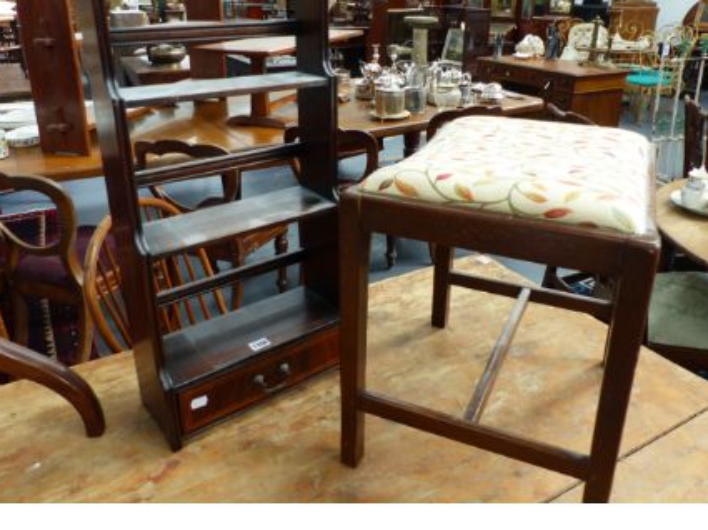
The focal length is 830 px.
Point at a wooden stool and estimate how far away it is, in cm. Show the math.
Position in the image: (510, 220)
Edge pixels: (457, 437), (553, 124)
Span in pixels = sqrt((553 - 457)^2 + (437 - 124)^2) = 327 px
True span ≈ 50.8 cm
Distance = focal length * true span / span in pixels = 830 * 50.8 / 327 = 128.9 cm
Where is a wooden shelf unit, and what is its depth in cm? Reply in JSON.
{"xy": [267, 325], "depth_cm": 159.1}
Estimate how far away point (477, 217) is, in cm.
126.2
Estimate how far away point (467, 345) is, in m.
1.693
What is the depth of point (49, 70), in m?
2.289
